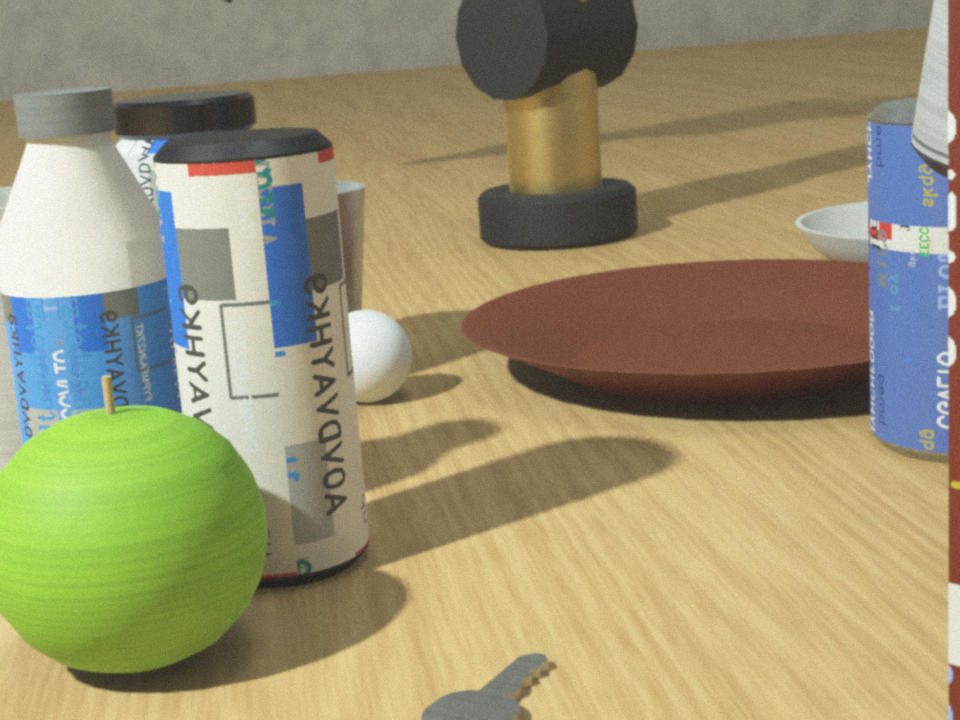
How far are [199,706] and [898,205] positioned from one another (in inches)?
11.31

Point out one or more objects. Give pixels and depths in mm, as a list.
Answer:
- can (269,331): 450 mm
- ball (378,355): 659 mm

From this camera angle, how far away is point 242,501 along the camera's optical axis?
0.408 metres

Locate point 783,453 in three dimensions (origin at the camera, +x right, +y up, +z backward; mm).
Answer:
(110, -34, -567)

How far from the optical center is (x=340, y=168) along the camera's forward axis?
1612mm

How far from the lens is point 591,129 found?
104.1cm

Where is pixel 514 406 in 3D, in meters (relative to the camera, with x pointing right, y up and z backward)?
(0.014, -0.020, -0.656)

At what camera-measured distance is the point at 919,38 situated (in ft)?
10.848

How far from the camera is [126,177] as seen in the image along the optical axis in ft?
1.612

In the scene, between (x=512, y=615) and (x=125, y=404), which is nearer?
(x=512, y=615)

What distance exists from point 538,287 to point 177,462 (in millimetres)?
401

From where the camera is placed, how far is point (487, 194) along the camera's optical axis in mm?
1059

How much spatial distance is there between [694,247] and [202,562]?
25.76 inches

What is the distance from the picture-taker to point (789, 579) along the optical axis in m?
0.450

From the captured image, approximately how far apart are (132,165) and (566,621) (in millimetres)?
299

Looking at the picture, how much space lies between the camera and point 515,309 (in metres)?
0.751

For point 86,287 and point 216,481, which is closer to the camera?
point 216,481

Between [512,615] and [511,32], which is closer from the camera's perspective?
[512,615]
